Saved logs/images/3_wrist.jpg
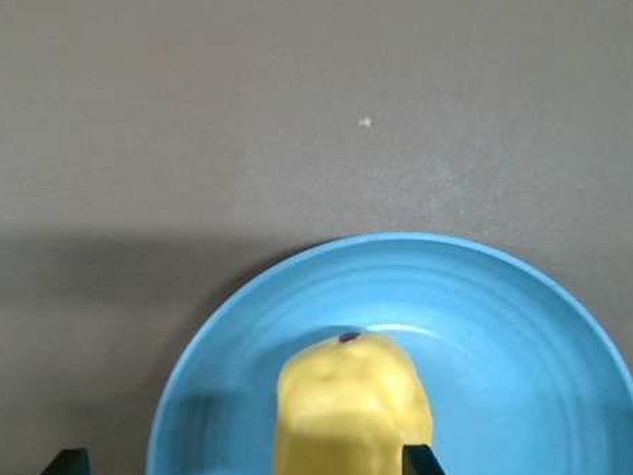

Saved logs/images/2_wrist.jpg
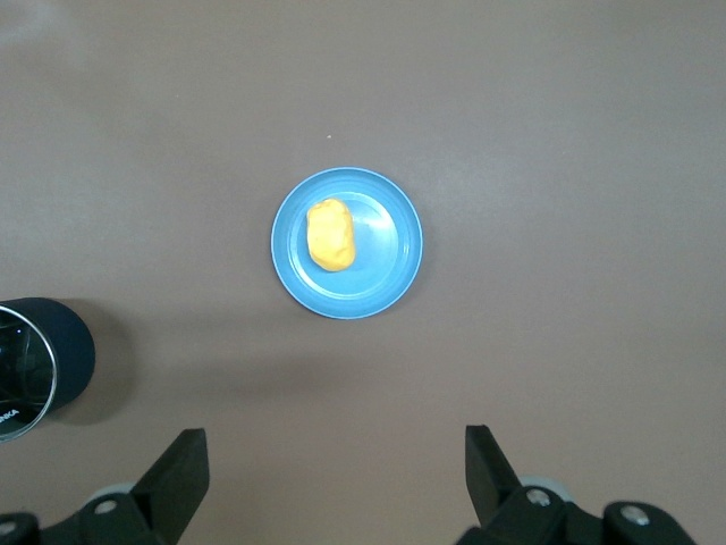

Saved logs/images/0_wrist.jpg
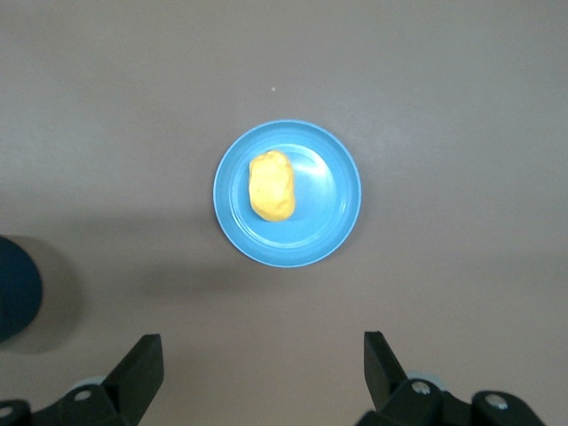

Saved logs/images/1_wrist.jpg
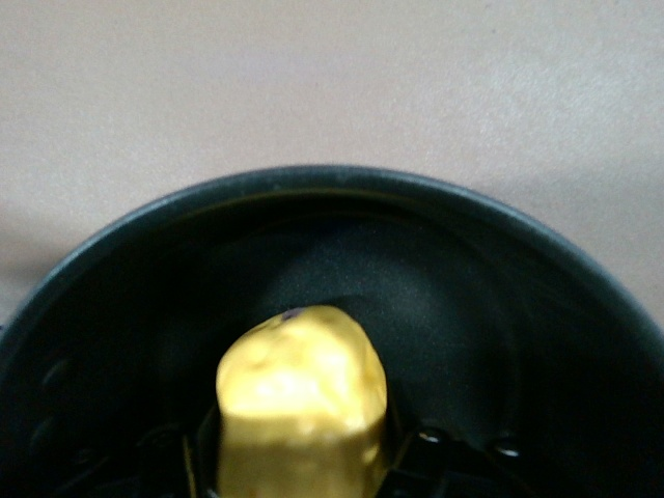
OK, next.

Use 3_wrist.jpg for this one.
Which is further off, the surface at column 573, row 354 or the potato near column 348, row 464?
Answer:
The surface at column 573, row 354.
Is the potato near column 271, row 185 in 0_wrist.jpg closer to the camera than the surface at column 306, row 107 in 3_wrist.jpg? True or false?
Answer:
False.
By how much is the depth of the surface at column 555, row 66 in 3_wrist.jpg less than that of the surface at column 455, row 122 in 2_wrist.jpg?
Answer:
35.2 cm.
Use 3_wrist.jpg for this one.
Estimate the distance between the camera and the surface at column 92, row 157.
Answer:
21.8 cm.
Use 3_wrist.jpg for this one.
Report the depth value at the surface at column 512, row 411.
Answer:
21.8 cm.
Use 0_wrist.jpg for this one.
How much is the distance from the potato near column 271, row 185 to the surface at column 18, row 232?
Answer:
37.5 cm.
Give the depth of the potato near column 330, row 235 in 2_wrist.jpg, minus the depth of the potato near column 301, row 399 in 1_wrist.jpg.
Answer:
42.1 cm.
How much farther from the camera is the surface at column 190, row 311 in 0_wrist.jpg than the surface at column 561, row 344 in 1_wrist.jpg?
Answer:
37.5 cm.
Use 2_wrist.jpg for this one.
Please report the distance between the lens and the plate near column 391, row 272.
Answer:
58.3 cm.
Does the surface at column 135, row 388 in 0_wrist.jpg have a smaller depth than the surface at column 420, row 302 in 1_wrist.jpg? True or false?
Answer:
True.
